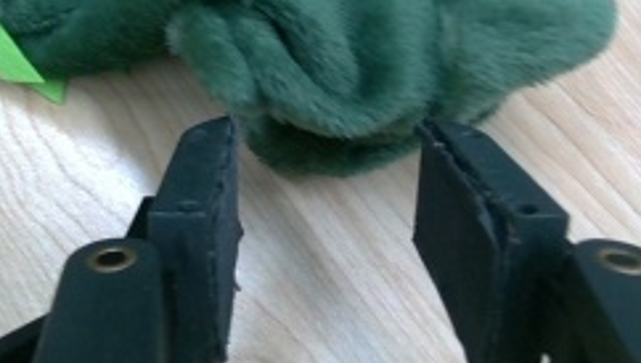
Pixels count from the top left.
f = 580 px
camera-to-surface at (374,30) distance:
11.0 centimetres
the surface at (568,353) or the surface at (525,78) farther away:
The surface at (525,78)
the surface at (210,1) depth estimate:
10.4 centimetres
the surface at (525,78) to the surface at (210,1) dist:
6.4 centimetres
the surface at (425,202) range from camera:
9.9 centimetres
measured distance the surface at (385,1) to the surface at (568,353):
7.0 centimetres
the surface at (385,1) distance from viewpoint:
11.1 centimetres
